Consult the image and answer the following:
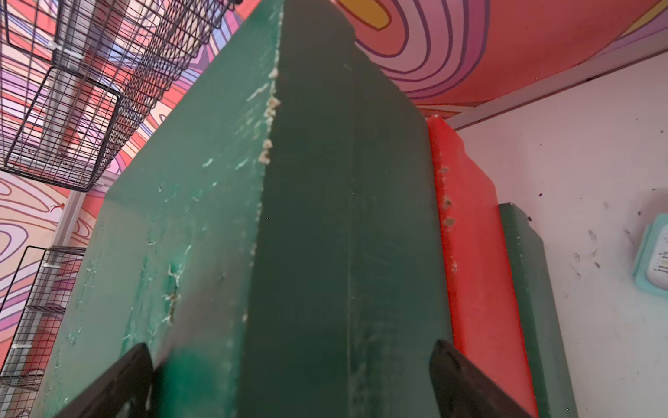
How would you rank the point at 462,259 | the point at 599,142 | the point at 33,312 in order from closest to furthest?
1. the point at 462,259
2. the point at 599,142
3. the point at 33,312

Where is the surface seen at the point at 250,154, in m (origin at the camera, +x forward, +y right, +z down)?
(0.091, -0.027, -0.017)

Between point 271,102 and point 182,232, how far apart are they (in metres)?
0.06

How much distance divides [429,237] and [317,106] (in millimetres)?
85

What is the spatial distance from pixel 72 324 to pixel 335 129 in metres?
0.28

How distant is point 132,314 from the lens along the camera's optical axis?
0.410 feet

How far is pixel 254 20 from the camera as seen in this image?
119 millimetres

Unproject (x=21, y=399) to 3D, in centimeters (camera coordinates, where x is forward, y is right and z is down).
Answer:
(50.7, -61.2, 34.8)

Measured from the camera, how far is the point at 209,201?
0.10m

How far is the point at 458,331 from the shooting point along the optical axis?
5.90 inches

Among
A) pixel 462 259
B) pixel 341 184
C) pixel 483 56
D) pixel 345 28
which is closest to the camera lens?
pixel 341 184

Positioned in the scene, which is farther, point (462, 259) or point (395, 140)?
point (462, 259)

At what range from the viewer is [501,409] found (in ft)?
0.24

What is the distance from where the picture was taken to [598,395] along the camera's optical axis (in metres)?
0.29

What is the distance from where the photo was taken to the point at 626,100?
0.33 meters

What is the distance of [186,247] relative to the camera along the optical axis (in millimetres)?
104

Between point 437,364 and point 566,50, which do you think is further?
point 566,50

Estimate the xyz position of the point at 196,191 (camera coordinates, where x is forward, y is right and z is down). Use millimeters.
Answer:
(113, -57, -7)

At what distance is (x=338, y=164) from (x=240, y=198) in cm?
4.0

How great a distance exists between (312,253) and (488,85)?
0.41 metres

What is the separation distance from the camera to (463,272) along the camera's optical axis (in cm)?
16.6

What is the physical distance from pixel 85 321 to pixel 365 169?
8.81 inches
